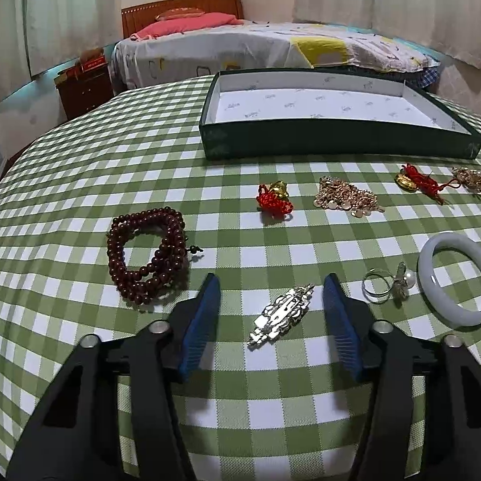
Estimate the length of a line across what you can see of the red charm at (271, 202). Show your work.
Physical size: about 2.2 cm
Opposite edges: (258, 194), (288, 213)
Size in the image = sqrt((288 - 258)^2 + (213 - 194)^2) = 36 px
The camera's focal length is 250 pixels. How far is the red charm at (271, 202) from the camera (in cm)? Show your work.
Distance from the camera = focal length * physical size / size in the image = 250 * 2.2 / 36 = 15.3 cm
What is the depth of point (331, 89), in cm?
35.7
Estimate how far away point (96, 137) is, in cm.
26.6
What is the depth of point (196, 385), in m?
0.09
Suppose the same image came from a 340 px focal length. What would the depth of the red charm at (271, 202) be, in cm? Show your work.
Distance from the camera = focal length * physical size / size in the image = 340 * 2.2 / 36 = 20.8 cm
